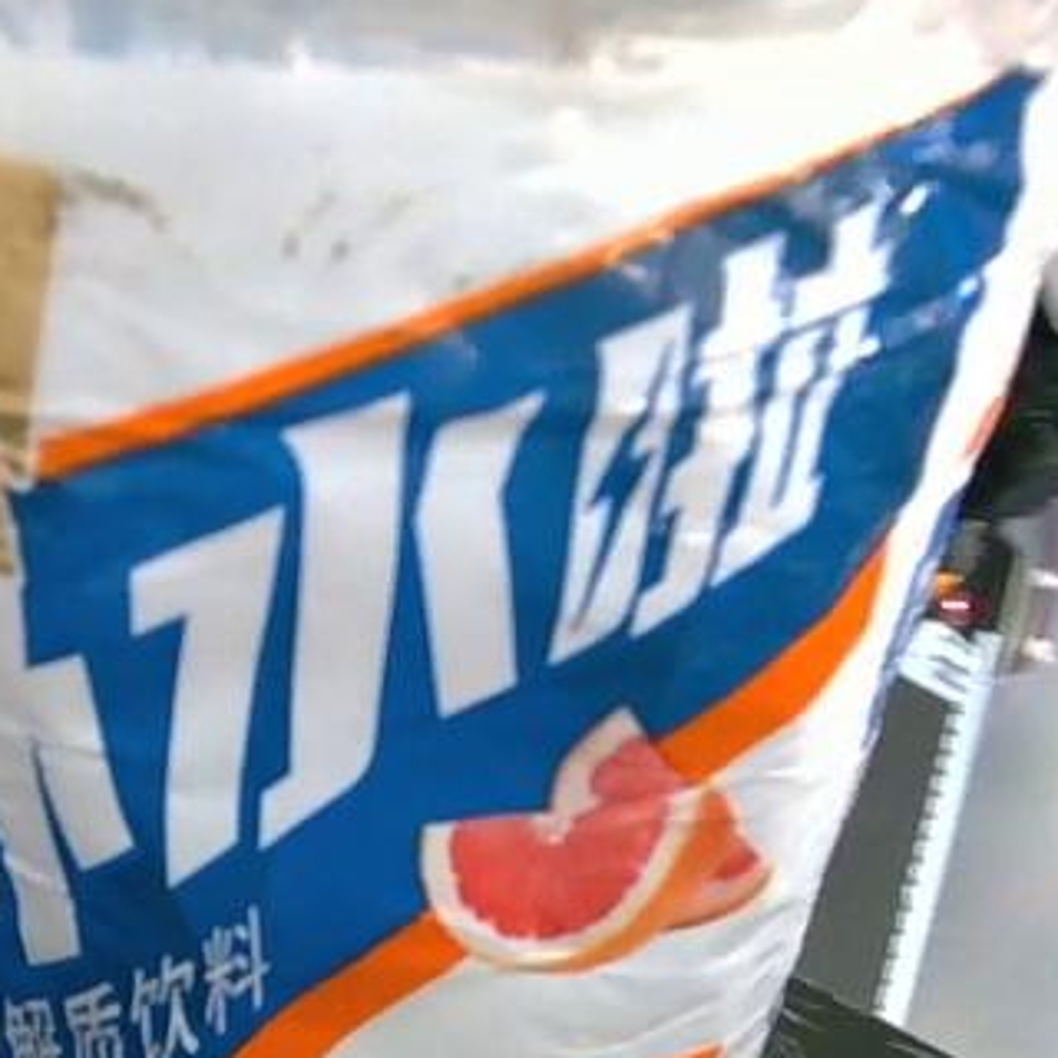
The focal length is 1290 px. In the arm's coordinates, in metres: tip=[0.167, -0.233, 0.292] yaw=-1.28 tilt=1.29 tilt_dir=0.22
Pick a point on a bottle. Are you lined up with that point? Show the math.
Bottle: at (368, 398)
Spot straight below the gripper: (345, 893)
Error right in the picture ≈ -0.025 m
Error up in the picture ≈ -0.009 m (measured parallel to the ground, though from here the point appears above the landing spot)
Picture right, in the arm's axes = (cos(yaw), sin(yaw)) = (cos(-1.28), sin(-1.28)) = (0.287, -0.958)
Picture up, in the arm's axes = (-sin(yaw), cos(yaw)) = (0.958, 0.287)
Move = error right × picture right + error up × picture up = -0.025 × (0.287, -0.958) + (-0.009) × (0.958, 0.287) = (-0.016, 0.021) m
New position = tip + move = (0.167, -0.233) + (-0.016, 0.021) = (0.151, -0.212) m
Length of the move = √((-0.016)² + 0.021²) = 0.026 m
Lined up (within 0.02 m)? 0.026 ≥ 0.02, so no
